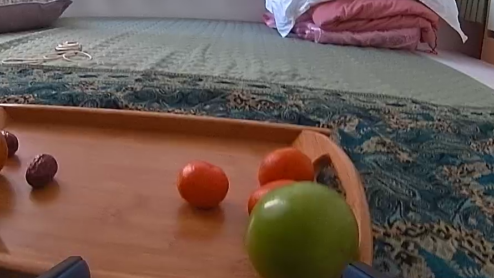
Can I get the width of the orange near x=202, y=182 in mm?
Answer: Somewhere near 34mm.
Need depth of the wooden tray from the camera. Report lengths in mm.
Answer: Depth: 233mm.
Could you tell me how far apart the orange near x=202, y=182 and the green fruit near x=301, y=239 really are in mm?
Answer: roughly 103mm
